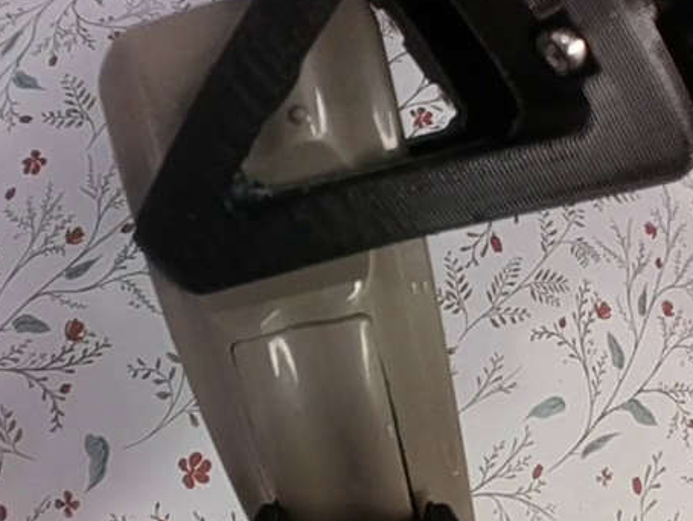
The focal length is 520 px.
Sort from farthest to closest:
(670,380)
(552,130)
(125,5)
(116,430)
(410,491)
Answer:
(125,5) → (670,380) → (116,430) → (410,491) → (552,130)

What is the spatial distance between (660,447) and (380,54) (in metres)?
0.298

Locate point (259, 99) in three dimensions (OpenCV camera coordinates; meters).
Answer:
(-0.011, -0.021, 0.065)

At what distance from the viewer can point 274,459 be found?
0.287ft

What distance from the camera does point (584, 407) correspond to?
10.40 inches

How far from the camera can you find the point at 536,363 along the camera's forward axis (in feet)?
0.887

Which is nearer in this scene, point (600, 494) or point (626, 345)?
point (600, 494)

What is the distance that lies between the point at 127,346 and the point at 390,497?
0.635 feet

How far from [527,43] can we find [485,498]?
0.237 metres

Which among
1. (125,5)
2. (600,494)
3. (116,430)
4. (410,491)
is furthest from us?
(125,5)

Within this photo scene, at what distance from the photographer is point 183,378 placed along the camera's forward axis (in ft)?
0.790

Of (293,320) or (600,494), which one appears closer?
(293,320)

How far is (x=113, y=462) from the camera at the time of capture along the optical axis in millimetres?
220

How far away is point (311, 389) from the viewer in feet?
0.278

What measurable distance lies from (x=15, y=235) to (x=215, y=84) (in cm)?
25.3

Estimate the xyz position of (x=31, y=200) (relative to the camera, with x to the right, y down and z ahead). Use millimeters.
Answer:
(-182, -35, 262)

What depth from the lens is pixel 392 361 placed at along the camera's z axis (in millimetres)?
86

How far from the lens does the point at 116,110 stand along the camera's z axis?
77 millimetres

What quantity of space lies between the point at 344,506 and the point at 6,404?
0.719 feet

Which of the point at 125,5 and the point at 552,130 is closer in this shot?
the point at 552,130

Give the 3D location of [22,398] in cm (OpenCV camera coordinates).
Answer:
(-16.5, 7.0, 22.3)

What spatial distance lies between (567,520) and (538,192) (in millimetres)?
247

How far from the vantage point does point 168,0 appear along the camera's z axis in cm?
33.1
